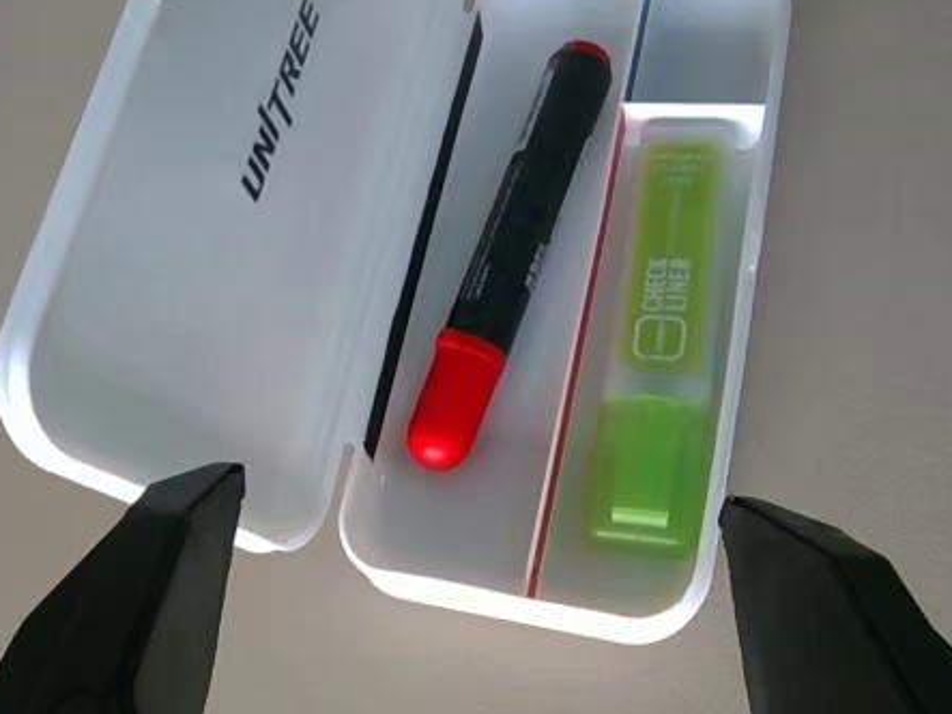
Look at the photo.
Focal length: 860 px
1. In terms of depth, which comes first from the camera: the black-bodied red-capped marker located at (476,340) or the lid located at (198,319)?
I'd say the lid.
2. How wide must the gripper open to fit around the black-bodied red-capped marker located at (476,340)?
The black-bodied red-capped marker located at (476,340): about 1.6 centimeters.
